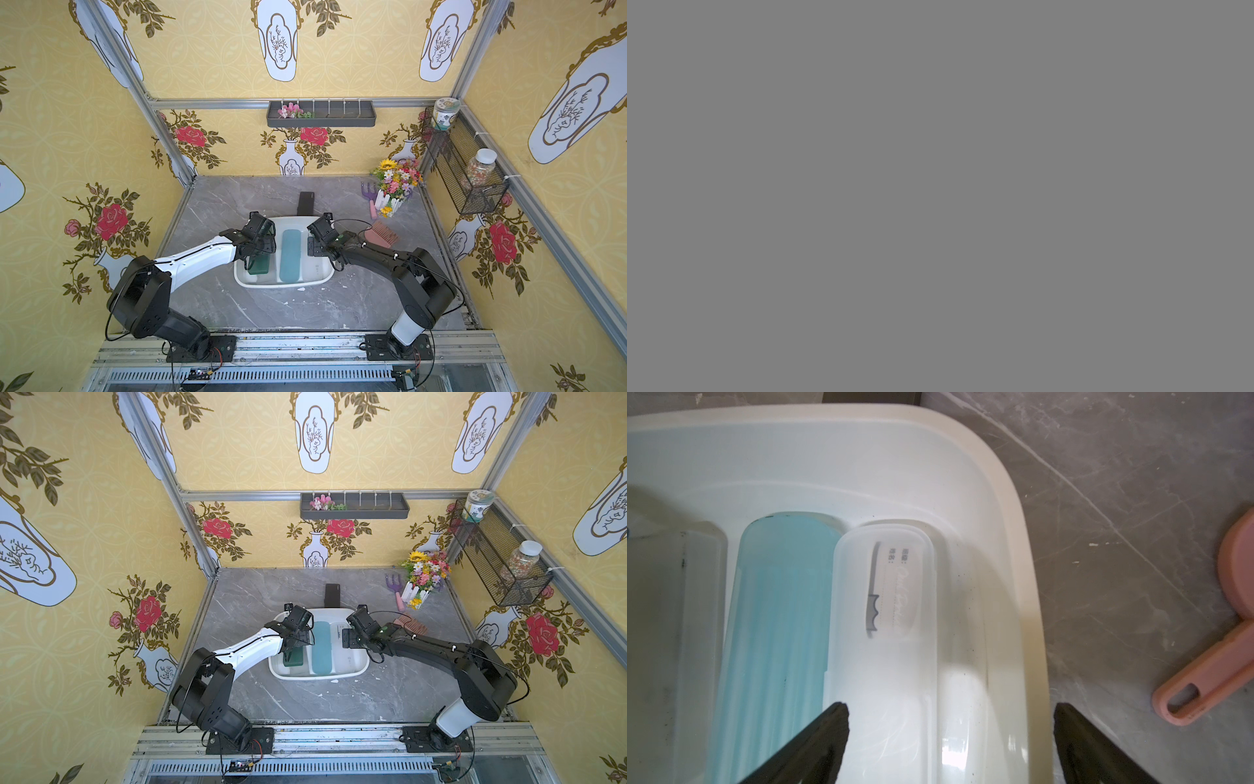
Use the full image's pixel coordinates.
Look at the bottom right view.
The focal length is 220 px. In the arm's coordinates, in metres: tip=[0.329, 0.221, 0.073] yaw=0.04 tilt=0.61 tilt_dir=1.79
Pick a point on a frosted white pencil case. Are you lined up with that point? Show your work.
Frosted white pencil case: at (885, 645)
Spot straight below the gripper: (954, 677)
Error right in the picture ≈ -0.047 m
Error up in the picture ≈ 0.021 m
Picture right, in the arm's axes = (cos(yaw), sin(yaw)) = (cos(0.04), sin(0.04)) = (0.999, 0.040)
Picture up, in the arm's axes = (-sin(yaw), cos(yaw)) = (-0.040, 0.999)
Move = error right × picture right + error up × picture up = -0.047 × (0.999, 0.040) + 0.021 × (-0.040, 0.999) = (-0.048, 0.019) m
Target = tip + move = (0.329, 0.221) + (-0.048, 0.019) = (0.281, 0.240) m
Length of the move = √((-0.048)² + 0.019²) = 0.052 m
Lined up (within 0.02 m)? 0.052 ≥ 0.02, so no
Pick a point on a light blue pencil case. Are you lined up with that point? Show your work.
Light blue pencil case: at (779, 613)
Spot straight below the gripper: (954, 677)
Error right in the picture ≈ -0.126 m
Error up in the picture ≈ 0.041 m
Picture right, in the arm's axes = (cos(yaw), sin(yaw)) = (cos(0.04), sin(0.04)) = (0.999, 0.040)
Picture up, in the arm's axes = (-sin(yaw), cos(yaw)) = (-0.040, 0.999)
Move = error right × picture right + error up × picture up = -0.126 × (0.999, 0.040) + 0.041 × (-0.040, 0.999) = (-0.128, 0.036) m
Target = tip + move = (0.329, 0.221) + (-0.128, 0.036) = (0.201, 0.257) m
Length of the move = √((-0.128)² + 0.036²) = 0.133 m
Lined up (within 0.02 m)? 0.133 ≥ 0.02, so no
